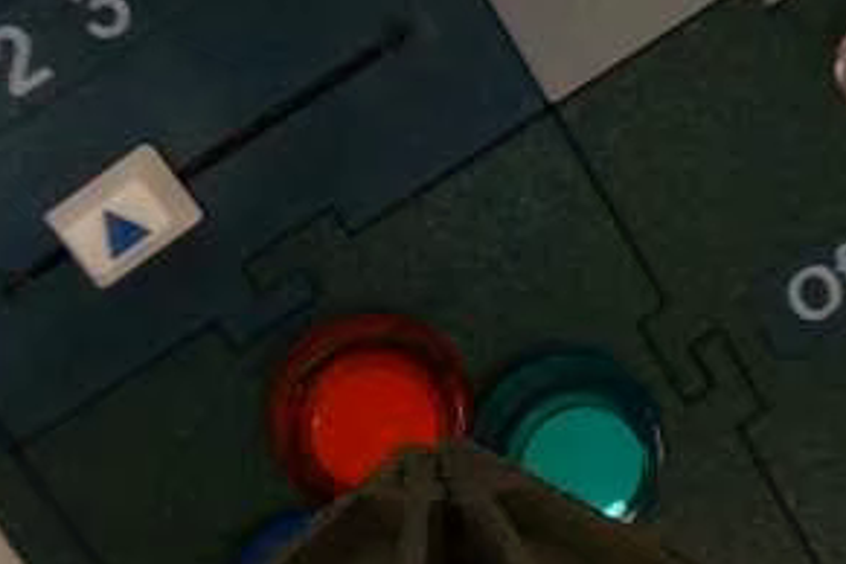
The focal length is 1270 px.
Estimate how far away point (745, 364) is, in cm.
21.1
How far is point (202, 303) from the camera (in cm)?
19.9
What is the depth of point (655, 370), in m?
0.21
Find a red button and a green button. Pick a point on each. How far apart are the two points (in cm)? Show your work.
Red button: pixel (370, 385), depth: about 19.7 cm
Green button: pixel (585, 449), depth: about 20.1 cm
Offset in the image plane: about 3.6 cm
Depth offset = 20.1 - 19.7 = 0.4 cm
Distance = sqrt(offset in the image plane^2 + depth offset^2) = sqrt(3.6^2 + 0.4^2) = 3.6 cm
